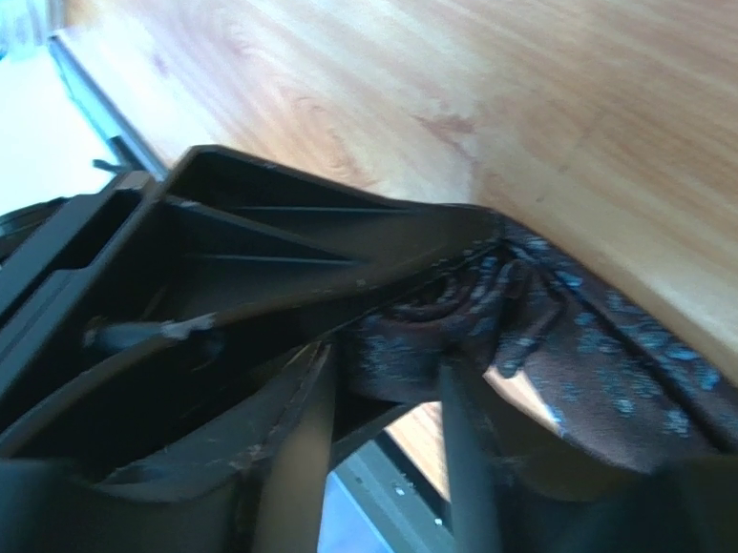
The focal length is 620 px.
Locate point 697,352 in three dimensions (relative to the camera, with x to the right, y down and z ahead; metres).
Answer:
(0.068, 0.016, 0.124)

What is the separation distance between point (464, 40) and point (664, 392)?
89 mm

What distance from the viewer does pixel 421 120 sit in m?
0.169

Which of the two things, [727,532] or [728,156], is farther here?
[728,156]

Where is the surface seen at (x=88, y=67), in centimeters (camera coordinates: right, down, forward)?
(-26.0, -19.4, 57.8)

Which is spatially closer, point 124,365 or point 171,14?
point 124,365

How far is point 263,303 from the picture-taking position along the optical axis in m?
0.123

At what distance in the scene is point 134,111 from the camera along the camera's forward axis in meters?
0.496

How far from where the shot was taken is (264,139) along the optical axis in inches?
10.94

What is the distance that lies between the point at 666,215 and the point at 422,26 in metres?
0.075

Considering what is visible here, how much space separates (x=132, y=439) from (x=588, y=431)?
104 mm

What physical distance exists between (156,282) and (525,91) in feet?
0.299

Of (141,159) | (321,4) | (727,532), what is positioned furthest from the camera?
(141,159)

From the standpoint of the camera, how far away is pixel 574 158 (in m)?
0.129

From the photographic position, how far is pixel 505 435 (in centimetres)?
8.8

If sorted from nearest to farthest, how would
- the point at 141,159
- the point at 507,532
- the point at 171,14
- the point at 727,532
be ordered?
the point at 727,532 < the point at 507,532 < the point at 171,14 < the point at 141,159

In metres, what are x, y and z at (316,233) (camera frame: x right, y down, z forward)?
(-0.013, -0.011, 0.153)

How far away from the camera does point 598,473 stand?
2.76 inches

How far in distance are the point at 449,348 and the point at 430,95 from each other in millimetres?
67

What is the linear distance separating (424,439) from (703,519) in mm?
257

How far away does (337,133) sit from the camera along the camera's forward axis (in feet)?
0.705

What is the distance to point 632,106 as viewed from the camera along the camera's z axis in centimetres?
11.1

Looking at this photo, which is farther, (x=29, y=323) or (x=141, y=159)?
(x=141, y=159)
